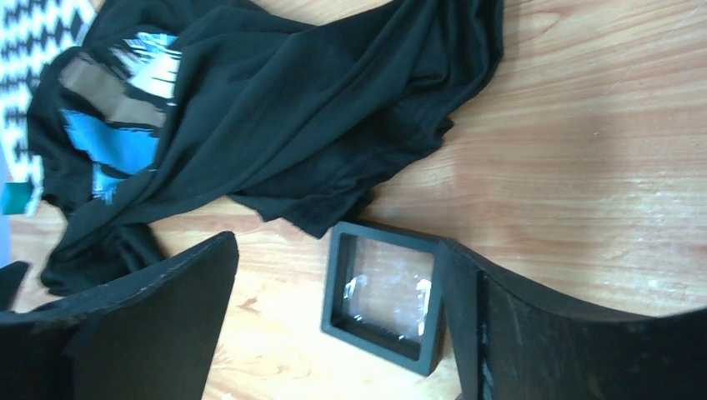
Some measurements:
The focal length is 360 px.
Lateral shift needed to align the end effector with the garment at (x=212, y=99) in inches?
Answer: 3.1 inches to the left
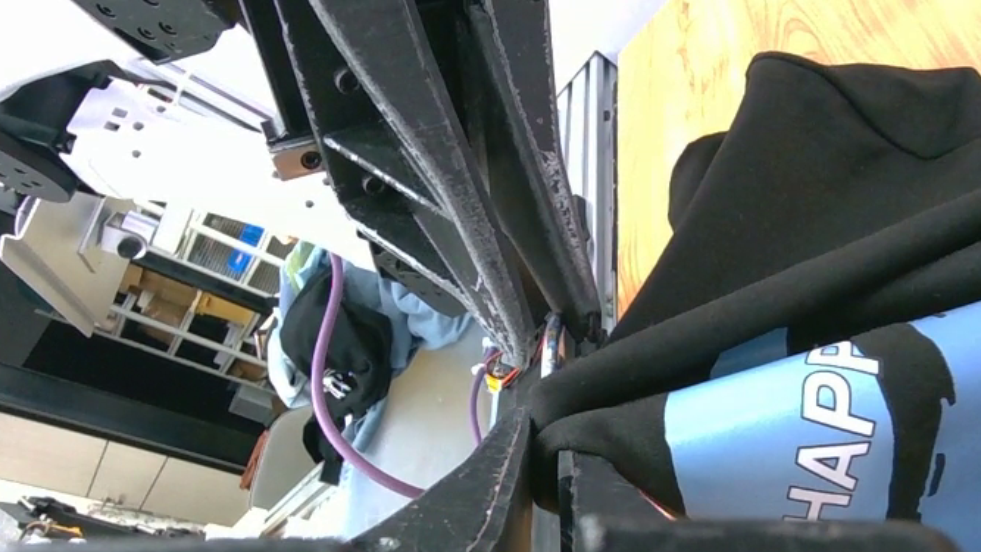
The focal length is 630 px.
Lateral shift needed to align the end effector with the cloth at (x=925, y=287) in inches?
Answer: 3.5 inches to the right
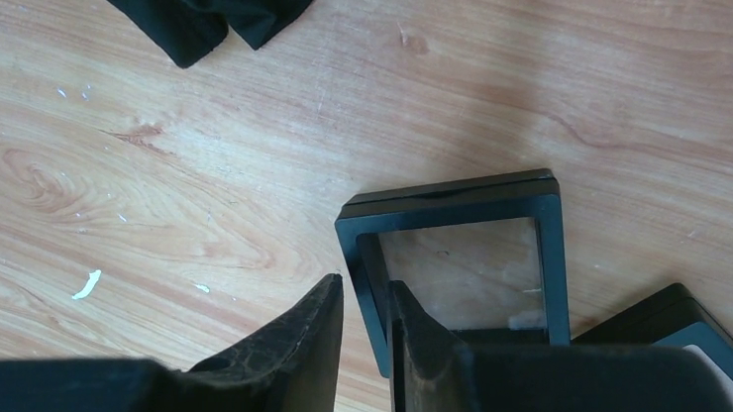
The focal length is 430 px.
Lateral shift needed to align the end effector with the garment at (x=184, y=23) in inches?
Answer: 2.0 inches to the left
